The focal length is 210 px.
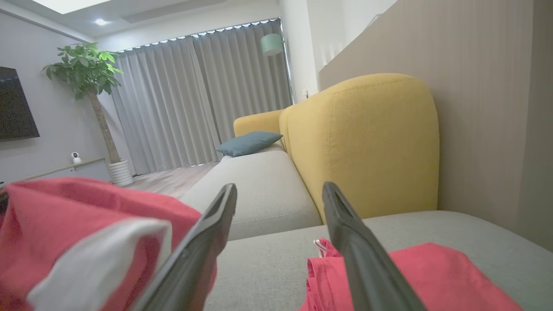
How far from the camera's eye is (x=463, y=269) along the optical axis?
23.1 cm

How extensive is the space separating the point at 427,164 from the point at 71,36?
14.551 feet

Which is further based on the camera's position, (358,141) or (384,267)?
(358,141)

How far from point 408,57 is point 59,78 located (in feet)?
12.607

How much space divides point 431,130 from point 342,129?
0.715ft

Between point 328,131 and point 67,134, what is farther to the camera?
point 67,134

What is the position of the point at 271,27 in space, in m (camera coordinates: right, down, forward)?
(-0.091, -2.346, 3.396)

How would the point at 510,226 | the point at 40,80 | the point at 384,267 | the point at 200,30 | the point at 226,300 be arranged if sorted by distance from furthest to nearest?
the point at 200,30
the point at 40,80
the point at 510,226
the point at 226,300
the point at 384,267

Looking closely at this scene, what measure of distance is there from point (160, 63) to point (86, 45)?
0.965 m

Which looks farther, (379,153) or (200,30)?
(200,30)

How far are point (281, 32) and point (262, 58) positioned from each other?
0.506 m

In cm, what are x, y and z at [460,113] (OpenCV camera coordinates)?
(42.7, -13.8, 48.2)

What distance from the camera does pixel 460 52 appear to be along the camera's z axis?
0.450 m

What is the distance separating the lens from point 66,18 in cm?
264.0

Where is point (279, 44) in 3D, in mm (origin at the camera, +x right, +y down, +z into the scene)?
(36, -1817, 2995)

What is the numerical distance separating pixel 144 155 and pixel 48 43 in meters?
1.934

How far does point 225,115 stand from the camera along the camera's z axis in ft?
12.155

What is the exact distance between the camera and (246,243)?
45.2cm

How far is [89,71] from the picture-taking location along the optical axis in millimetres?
2731

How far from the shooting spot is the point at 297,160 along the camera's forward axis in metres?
1.087

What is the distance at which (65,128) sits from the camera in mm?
2610

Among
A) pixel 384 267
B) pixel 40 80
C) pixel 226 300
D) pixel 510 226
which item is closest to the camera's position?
pixel 384 267

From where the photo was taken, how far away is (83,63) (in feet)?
8.630
